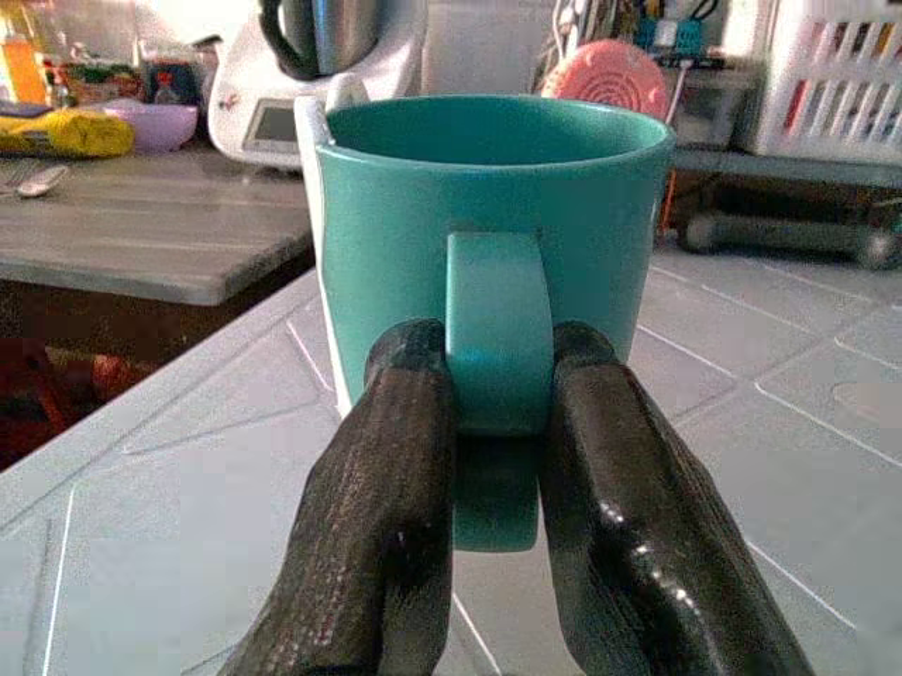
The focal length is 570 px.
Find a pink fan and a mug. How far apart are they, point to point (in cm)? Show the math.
Pink fan: at (609, 71), depth ≈ 56.8 cm
Mug: at (493, 217), depth ≈ 9.6 cm
Offset in the image plane ≈ 28.2 cm
Depth offset = 56.8 - 9.6 = 47.2 cm
Distance = sqrt(offset in the image plane^2 + depth offset^2) = sqrt(28.2^2 + 47.2^2) = 55.0 cm
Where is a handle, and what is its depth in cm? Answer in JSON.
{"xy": [299, 62], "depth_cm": 77.1}
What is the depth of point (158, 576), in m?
0.18
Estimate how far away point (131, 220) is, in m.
0.55
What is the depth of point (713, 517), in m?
0.06
